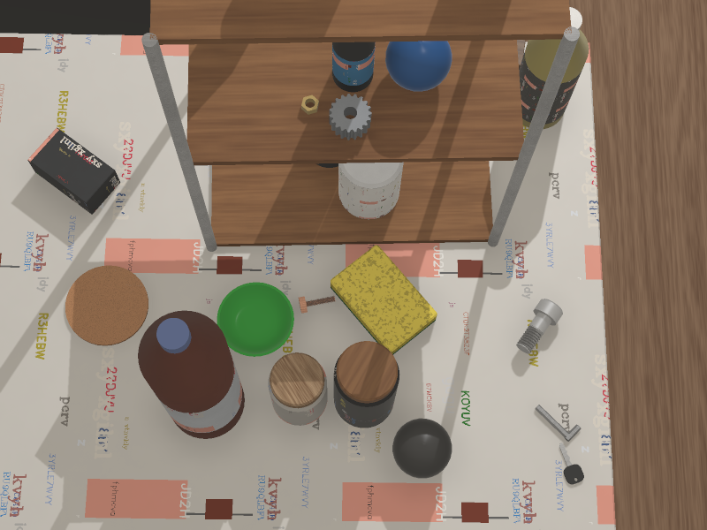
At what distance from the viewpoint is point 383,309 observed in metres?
1.430

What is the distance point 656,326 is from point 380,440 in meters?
1.012

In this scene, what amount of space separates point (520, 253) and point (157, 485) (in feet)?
1.664

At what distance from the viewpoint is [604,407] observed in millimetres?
1424

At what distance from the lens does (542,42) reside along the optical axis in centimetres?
137.5

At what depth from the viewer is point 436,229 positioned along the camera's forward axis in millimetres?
1479

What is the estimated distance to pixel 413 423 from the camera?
1.361m

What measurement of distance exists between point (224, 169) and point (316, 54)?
0.925ft

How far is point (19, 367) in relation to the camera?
1.428 meters

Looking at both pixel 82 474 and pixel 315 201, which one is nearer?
pixel 82 474

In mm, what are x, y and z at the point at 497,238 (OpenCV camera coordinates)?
(170, -32, 1451)

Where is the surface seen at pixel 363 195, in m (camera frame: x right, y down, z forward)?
(0.012, -0.079, 1.404)

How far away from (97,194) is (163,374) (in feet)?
1.226

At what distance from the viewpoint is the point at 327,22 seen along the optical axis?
989 millimetres

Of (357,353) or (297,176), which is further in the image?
(297,176)

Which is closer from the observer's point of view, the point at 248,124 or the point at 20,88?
the point at 248,124

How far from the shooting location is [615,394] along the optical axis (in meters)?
2.226
